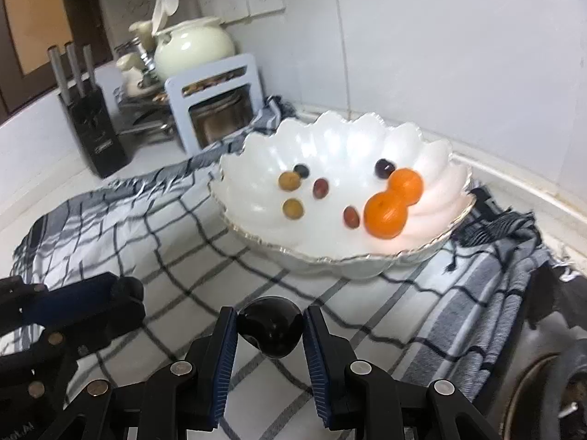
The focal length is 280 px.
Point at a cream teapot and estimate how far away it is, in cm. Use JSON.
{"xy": [193, 43], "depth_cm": 39.6}
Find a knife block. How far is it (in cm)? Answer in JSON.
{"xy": [91, 123], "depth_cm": 48.1}
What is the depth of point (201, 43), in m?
0.400
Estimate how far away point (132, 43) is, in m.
0.481
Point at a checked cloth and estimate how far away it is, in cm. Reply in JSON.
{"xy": [182, 242], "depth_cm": 33.3}
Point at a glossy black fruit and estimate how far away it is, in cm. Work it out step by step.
Pixel: (270, 329)
Endpoints: (246, 304), (298, 343)
Apparent size = √((298 - 246)² + (343 - 304)²) = 65 px
Physical size ≈ 2.8 cm
Depth = focal length × physical size / apparent size = 280 × 2.8 / 65 = 12.1 cm
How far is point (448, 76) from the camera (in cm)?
25.7
